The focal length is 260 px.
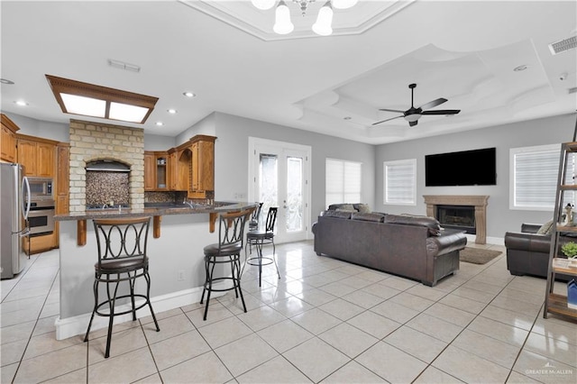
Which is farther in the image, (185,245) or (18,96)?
(18,96)

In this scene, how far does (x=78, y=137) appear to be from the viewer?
18.3ft

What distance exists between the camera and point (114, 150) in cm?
598

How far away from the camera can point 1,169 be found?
3.76 m

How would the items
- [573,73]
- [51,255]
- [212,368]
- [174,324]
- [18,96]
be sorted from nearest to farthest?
[212,368] < [174,324] < [573,73] < [18,96] < [51,255]

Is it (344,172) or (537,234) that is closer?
(537,234)

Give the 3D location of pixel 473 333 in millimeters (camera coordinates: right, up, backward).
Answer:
(1661, -1265, -2320)

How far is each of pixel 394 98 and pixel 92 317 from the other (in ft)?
18.7

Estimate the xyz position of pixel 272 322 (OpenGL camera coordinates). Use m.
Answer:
(-0.15, -1.27, -2.52)

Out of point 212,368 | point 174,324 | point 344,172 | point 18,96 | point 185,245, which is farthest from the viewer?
point 344,172

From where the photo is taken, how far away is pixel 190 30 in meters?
2.53

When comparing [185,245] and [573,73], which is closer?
[185,245]

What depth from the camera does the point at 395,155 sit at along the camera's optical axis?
819cm

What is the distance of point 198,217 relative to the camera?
305cm

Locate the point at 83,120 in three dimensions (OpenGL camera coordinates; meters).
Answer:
(-4.43, 1.55, -5.59)

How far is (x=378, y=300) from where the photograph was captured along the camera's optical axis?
301 cm

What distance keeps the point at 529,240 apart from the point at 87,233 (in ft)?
17.9

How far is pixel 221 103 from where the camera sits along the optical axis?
4645 millimetres

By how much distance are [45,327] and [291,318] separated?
2.33 metres

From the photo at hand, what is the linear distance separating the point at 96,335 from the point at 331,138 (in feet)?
20.8

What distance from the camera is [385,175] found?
845cm

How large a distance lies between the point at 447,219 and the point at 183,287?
6.88 m

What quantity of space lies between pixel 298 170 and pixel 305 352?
4.80 metres
